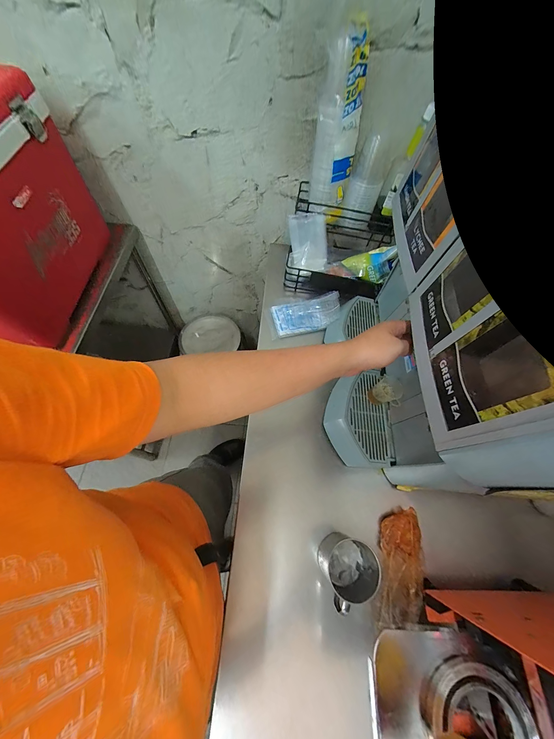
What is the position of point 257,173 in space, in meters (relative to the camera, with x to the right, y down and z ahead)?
(-0.057, -0.556, 0.727)

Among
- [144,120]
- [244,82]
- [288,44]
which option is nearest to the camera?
[288,44]

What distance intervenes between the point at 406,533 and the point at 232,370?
19.55 inches

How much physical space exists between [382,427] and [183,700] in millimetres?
515

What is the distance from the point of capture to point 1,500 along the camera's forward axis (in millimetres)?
156

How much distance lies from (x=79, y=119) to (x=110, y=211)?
25.1cm

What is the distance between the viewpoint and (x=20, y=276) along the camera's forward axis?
2.154 feet

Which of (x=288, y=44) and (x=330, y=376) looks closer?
(x=330, y=376)

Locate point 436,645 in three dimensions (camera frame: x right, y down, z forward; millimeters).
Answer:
(227, 393, 365)

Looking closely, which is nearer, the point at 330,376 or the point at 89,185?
the point at 330,376

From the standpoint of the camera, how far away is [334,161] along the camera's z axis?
0.599 m

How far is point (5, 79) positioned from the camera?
0.529 metres

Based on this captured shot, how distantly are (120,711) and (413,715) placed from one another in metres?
0.388

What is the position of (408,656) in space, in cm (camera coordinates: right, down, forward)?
(19.2, 41.8, 37.3)

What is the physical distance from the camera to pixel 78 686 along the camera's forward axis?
15.0cm

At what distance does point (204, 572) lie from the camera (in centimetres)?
38.2

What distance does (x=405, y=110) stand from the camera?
0.564 metres

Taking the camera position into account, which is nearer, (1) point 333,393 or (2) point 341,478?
(1) point 333,393

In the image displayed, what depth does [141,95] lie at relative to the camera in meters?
0.611

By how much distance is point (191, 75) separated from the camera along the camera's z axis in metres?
0.554

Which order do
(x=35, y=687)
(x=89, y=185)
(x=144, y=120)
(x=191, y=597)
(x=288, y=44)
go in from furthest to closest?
(x=89, y=185), (x=144, y=120), (x=288, y=44), (x=191, y=597), (x=35, y=687)

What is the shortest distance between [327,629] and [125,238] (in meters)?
1.331

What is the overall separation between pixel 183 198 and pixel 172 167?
0.083 m
